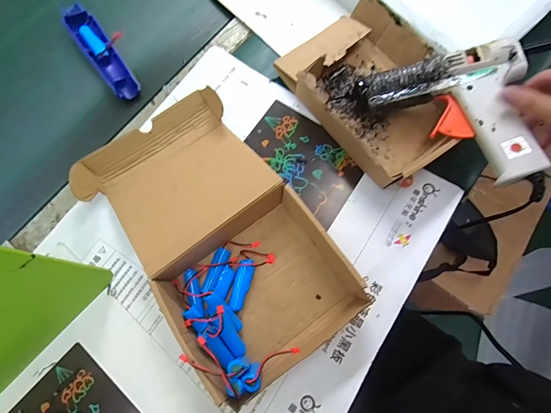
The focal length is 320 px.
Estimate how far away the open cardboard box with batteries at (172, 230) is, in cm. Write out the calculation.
Endpoints: (133, 130), (294, 366)
True span ≈ 30.3 cm
Span in the image = √((294 - 133)² + (366 - 130)²) = 286 px
Distance = focal length · true span / span in the image = 320 · 30.3 / 286 = 33.9 cm
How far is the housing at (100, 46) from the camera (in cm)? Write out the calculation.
Endpoints: (72, 5), (138, 95)
True span ≈ 14.9 cm
Span in the image = √((138 - 72)² + (95 - 5)²) = 112 px
Distance = focal length · true span / span in the image = 320 · 14.9 / 112 = 42.6 cm
